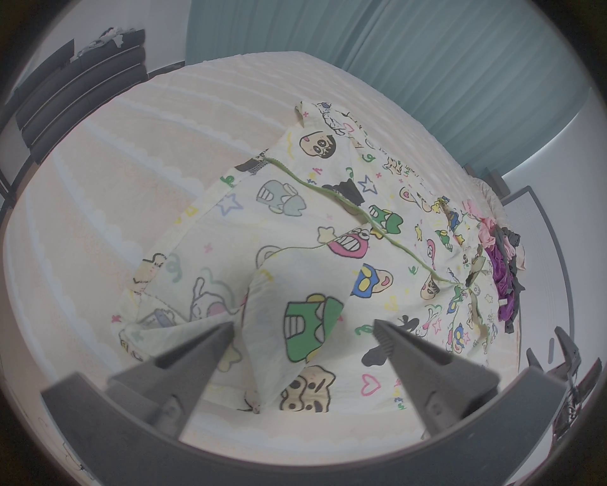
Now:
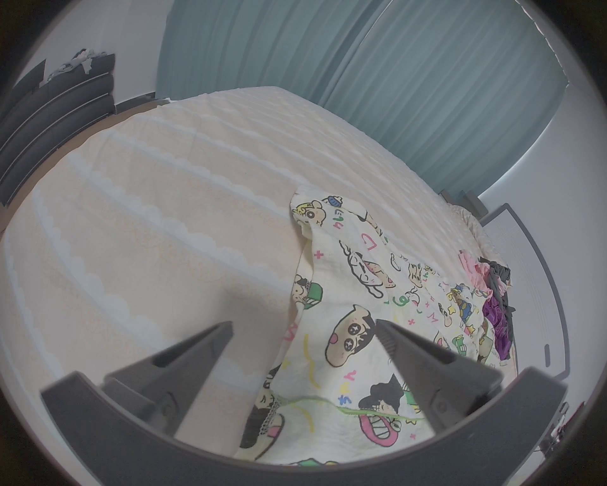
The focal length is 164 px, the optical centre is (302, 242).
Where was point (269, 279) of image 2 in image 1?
[275, 123]
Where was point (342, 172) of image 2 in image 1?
[343, 104]
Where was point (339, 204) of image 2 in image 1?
[328, 107]
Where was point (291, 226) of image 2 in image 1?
[294, 112]
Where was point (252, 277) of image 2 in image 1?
[266, 121]
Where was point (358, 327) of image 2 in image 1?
[323, 142]
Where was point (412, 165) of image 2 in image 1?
[435, 133]
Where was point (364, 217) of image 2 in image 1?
[346, 115]
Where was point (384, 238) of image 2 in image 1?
[365, 133]
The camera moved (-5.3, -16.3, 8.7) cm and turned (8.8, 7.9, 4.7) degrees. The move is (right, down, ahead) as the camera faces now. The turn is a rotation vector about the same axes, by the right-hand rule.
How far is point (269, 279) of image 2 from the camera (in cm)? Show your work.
Same point in image 1: (275, 123)
Lens distortion: too large to triangulate
Estimated depth: about 13.0 cm
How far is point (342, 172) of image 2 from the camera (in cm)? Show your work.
Same point in image 1: (343, 104)
Lens distortion: too large to triangulate
Estimated depth: about 30.9 cm
